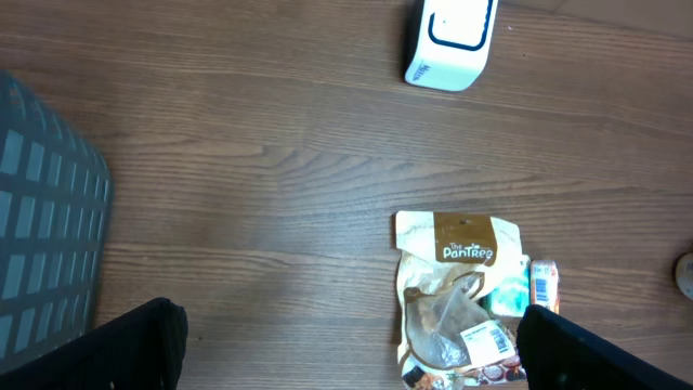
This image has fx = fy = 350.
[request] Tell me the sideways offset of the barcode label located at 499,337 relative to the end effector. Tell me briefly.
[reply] My estimate is 6.4 inches to the right.
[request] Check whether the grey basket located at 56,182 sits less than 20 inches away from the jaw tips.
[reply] Yes.
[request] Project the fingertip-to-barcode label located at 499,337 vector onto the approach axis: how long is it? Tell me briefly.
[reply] Approx. 7.8 inches.
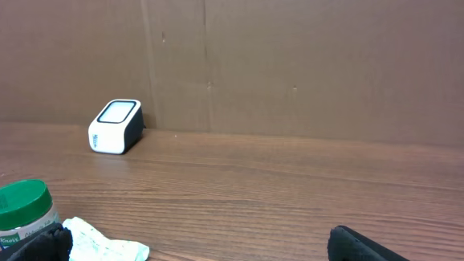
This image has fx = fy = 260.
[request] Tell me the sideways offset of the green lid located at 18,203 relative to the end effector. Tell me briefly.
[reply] My estimate is 8.2 inches to the left.
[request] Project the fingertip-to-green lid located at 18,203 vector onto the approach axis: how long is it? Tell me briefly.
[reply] Approx. 6.2 inches.
